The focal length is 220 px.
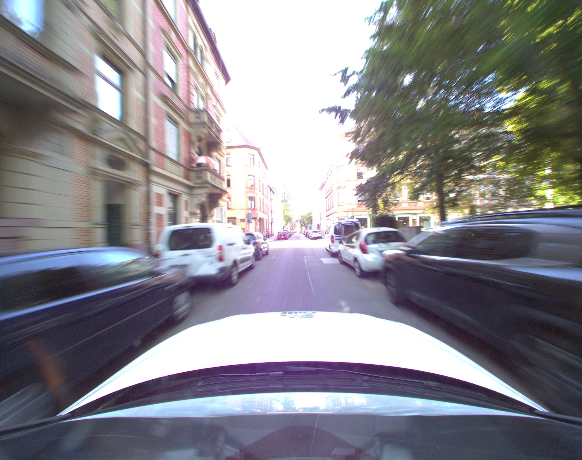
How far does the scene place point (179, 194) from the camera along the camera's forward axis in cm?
1167

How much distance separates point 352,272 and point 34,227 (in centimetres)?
864

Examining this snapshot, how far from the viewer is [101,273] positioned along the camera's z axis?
94.9 inches

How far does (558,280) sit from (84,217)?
31.3ft

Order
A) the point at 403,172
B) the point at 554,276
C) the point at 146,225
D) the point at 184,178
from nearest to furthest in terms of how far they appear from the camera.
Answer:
the point at 554,276
the point at 146,225
the point at 403,172
the point at 184,178

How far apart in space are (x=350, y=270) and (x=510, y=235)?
5.82 metres

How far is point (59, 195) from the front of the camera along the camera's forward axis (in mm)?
5683

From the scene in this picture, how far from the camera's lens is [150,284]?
298cm

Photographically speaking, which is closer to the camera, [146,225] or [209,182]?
[146,225]

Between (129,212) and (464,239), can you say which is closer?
(464,239)

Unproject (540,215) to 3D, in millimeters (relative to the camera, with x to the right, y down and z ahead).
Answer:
(2392, -129, 2125)

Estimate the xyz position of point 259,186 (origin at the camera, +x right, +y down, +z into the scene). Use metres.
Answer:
(-5.99, -7.07, 37.03)

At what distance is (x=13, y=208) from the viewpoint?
187 inches

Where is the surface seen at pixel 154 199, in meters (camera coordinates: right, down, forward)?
(-6.14, -1.27, 9.48)

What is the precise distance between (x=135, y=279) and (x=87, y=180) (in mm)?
5805

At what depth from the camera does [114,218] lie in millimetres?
8301

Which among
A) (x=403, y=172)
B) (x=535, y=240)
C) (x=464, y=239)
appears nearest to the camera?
(x=535, y=240)

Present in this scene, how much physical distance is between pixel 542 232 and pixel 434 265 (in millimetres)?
1298

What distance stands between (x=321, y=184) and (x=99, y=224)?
4177 cm

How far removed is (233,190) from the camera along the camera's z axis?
109ft

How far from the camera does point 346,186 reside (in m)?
31.4

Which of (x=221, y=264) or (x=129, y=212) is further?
(x=129, y=212)

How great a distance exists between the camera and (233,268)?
6.20 metres
